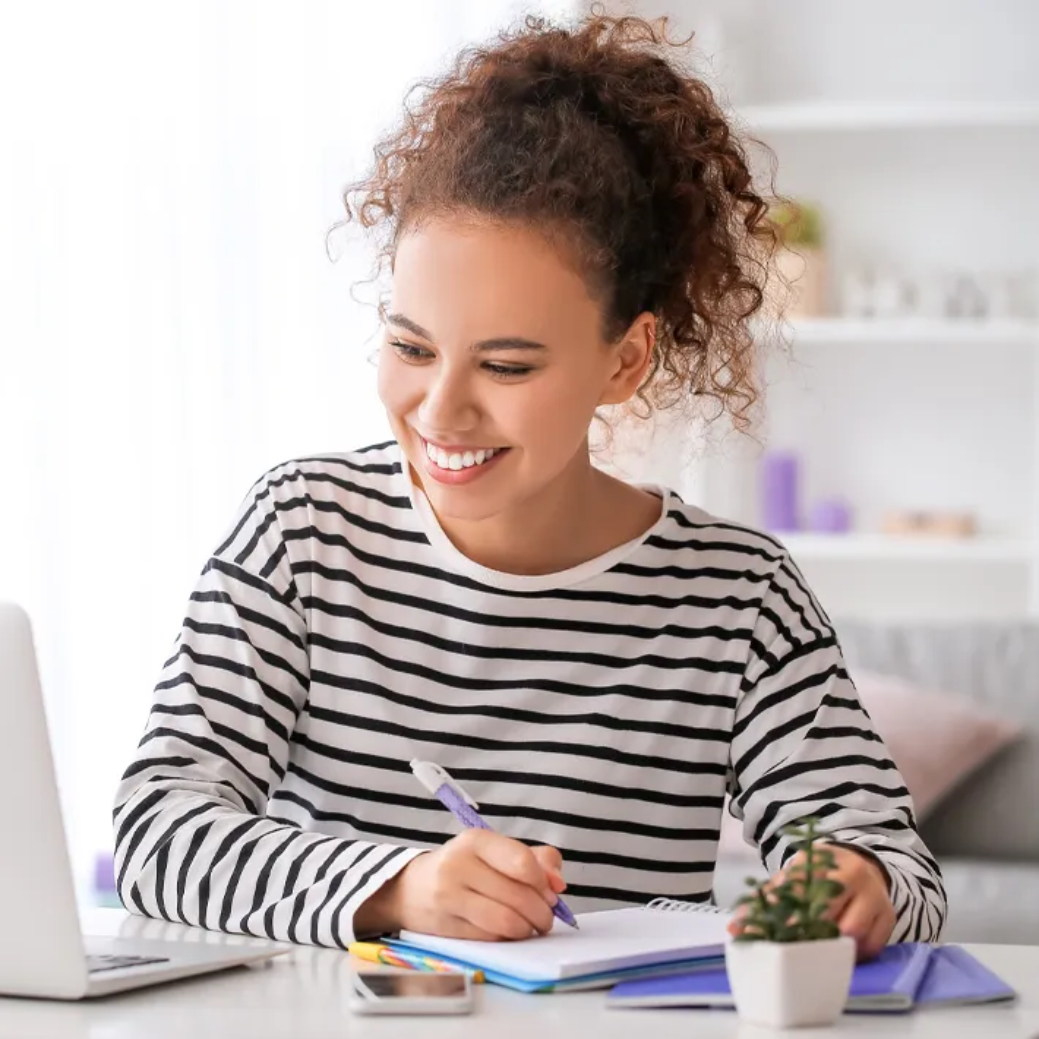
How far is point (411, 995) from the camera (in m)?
1.41
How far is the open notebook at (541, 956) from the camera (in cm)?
146.3
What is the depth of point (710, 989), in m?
1.43
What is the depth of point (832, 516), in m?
3.99
